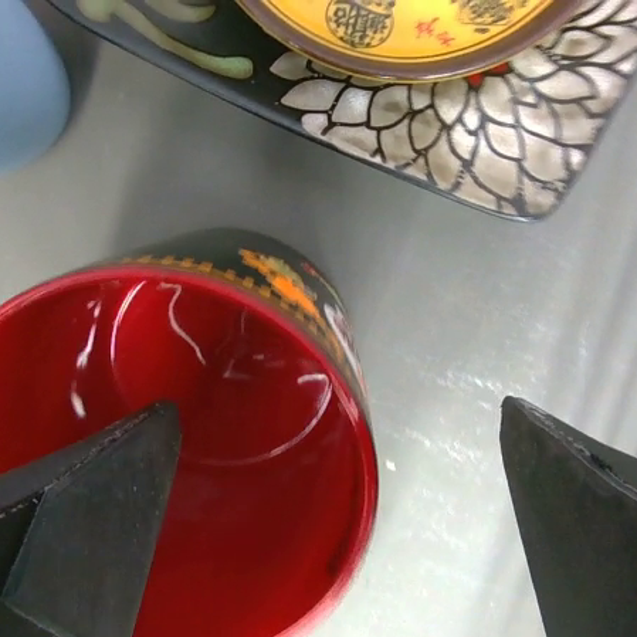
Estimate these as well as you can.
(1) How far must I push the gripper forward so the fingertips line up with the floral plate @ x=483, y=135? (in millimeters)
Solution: 98 mm
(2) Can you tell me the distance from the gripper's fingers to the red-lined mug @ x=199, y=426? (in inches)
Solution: 3.7 in
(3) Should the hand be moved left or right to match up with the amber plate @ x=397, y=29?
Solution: right
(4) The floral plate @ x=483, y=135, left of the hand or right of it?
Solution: right
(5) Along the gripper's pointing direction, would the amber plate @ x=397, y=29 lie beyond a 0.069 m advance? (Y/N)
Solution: Y
